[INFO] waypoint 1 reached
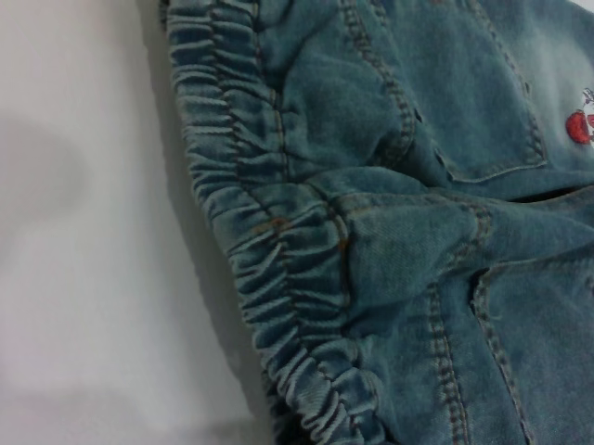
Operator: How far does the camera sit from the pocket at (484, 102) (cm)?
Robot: 31.7
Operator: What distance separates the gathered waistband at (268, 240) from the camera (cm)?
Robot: 18.8
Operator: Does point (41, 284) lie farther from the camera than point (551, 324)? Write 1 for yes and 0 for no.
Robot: 0
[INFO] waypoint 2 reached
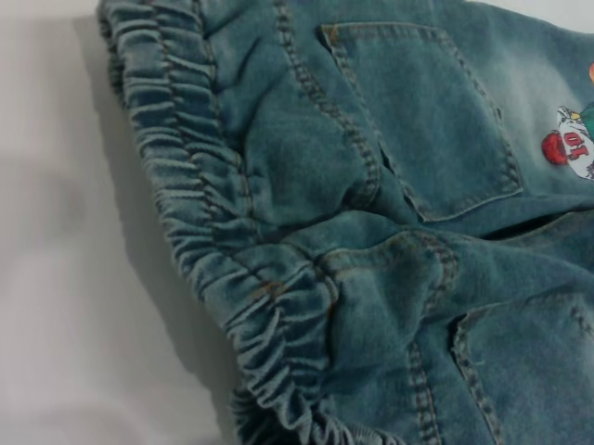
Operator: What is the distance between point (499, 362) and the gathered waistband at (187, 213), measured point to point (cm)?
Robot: 15.8
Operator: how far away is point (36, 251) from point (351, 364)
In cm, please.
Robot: 11.2
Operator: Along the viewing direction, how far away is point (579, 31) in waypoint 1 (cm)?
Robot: 41.3
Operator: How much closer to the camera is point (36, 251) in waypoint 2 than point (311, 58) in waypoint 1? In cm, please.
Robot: 4.7
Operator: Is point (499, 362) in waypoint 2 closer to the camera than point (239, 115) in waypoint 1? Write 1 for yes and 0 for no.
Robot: 0
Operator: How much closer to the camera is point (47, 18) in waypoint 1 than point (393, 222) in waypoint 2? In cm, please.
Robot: 4.3
